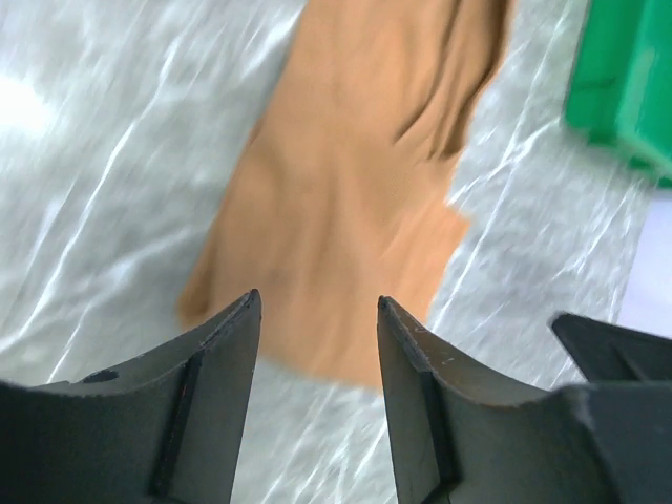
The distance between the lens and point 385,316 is 5 inches.
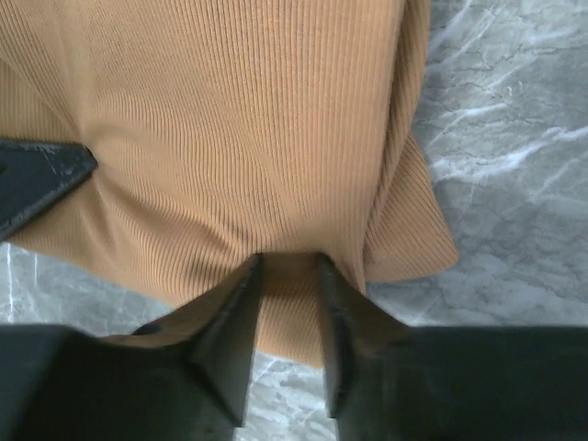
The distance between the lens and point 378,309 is 4 inches.
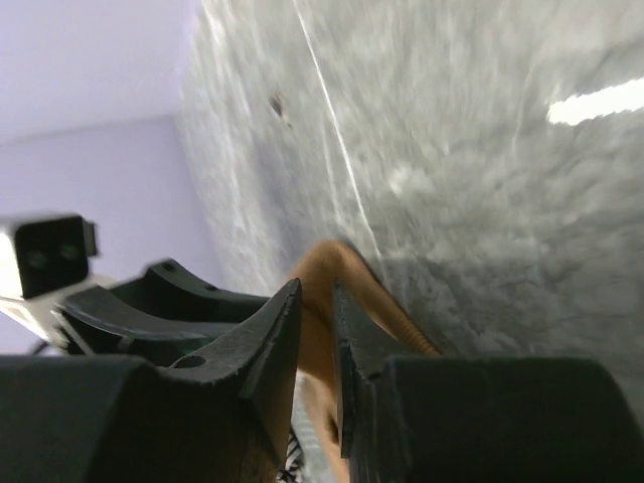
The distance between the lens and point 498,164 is 3 inches.
